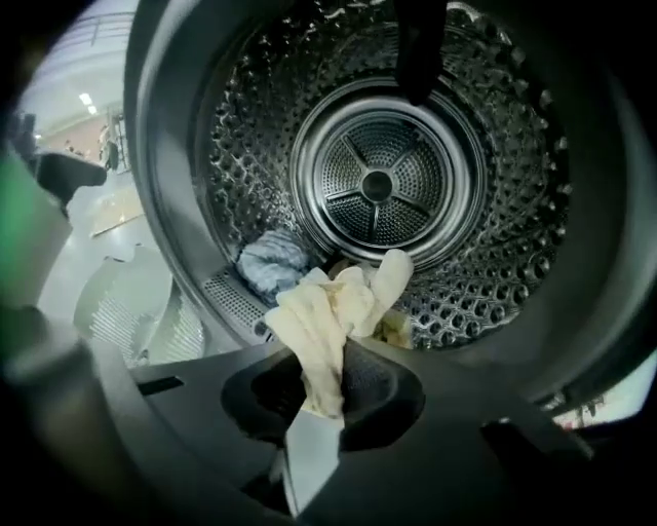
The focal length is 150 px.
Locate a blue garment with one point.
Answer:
[268,263]

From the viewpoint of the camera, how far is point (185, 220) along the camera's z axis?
18.1cm

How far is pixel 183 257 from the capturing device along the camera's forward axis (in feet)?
0.60

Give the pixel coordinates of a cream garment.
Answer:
[331,314]

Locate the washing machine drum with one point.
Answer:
(493, 257)
